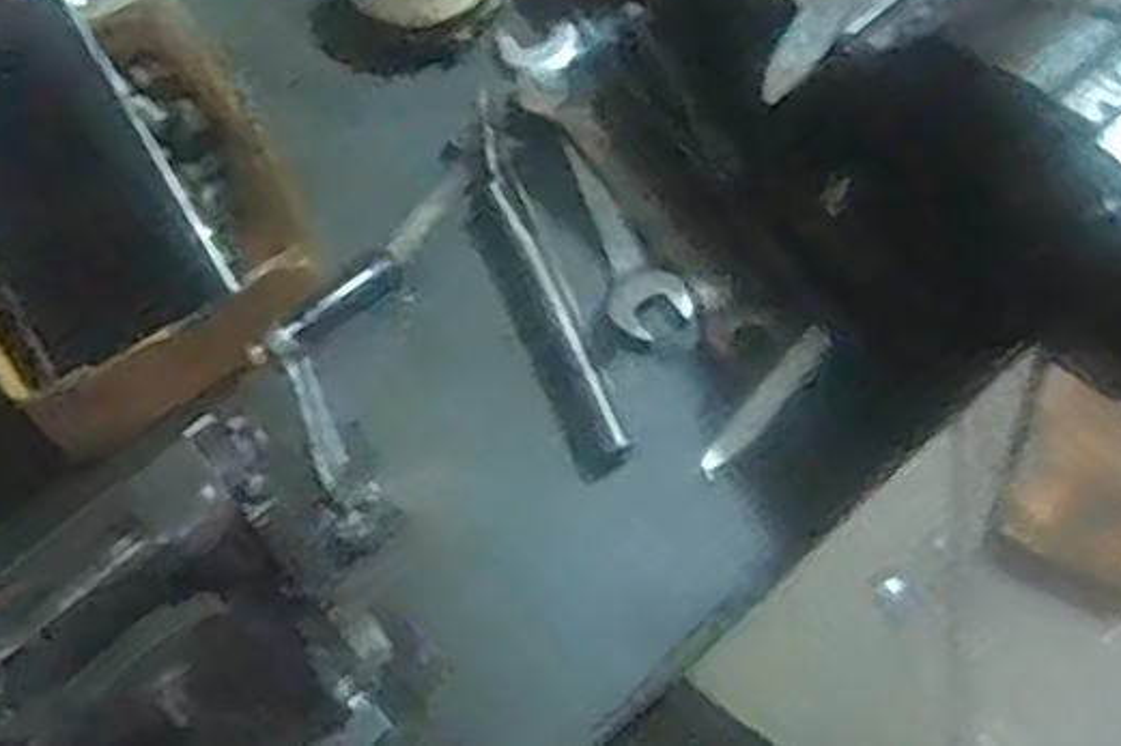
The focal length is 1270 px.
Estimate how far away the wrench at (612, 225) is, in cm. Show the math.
Edge pixels: (557, 23), (654, 348)
Real size across the line of sight ≈ 15.4 cm
Size in pixels = √((654 − 557)² + (348 − 23)²) = 339 px
Distance from the camera = focal length × real size ÷ size in pixels = 1270 × 15.4 ÷ 339 = 57.7 cm
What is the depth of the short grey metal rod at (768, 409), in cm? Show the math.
Edge pixels: (827, 334), (703, 474)
Real size across the line of sight ≈ 7.6 cm
Size in pixels = √((827 − 703)² + (474 − 334)²) = 187 px
Distance from the camera = focal length × real size ÷ size in pixels = 1270 × 7.6 ÷ 187 = 51.6 cm
